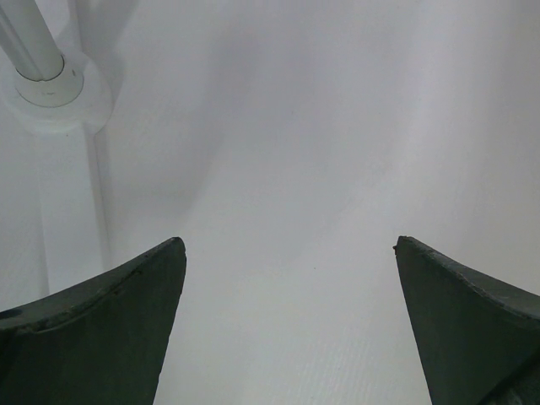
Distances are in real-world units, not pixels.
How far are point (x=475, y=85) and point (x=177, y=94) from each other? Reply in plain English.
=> Taking depth into account, point (x=475, y=85) and point (x=177, y=94) are 25.8 cm apart.
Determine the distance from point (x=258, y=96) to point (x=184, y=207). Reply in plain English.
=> A straight line from point (x=258, y=96) to point (x=184, y=207) would be 10.2 cm long.
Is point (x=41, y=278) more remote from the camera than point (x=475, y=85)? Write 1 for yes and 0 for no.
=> 0
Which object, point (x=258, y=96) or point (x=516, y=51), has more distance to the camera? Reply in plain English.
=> Of point (x=258, y=96) and point (x=516, y=51), the more remote from the camera is point (x=516, y=51).
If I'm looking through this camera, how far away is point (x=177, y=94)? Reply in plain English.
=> In this image, the depth of point (x=177, y=94) is roughly 26.9 cm.
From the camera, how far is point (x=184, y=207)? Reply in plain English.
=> The estimated depth of point (x=184, y=207) from the camera is 24.9 cm.
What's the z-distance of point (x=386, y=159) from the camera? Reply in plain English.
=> Seen from the camera, point (x=386, y=159) lies at a depth of 28.1 cm.
